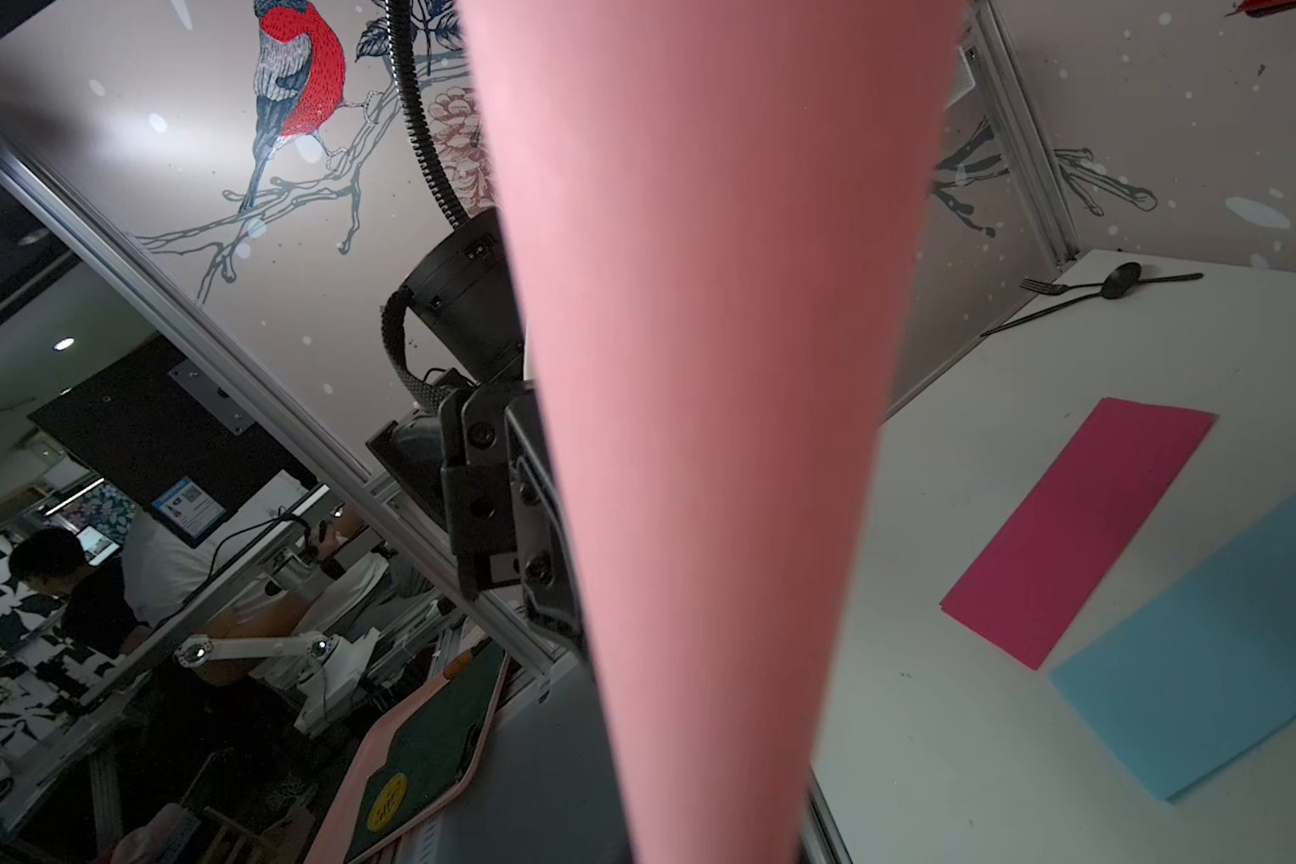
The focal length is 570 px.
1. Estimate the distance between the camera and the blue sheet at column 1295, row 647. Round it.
40 cm
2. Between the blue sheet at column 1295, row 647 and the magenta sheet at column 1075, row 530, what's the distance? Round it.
17 cm
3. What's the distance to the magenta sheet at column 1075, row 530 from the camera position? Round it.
55 cm
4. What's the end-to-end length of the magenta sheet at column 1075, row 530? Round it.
30 cm
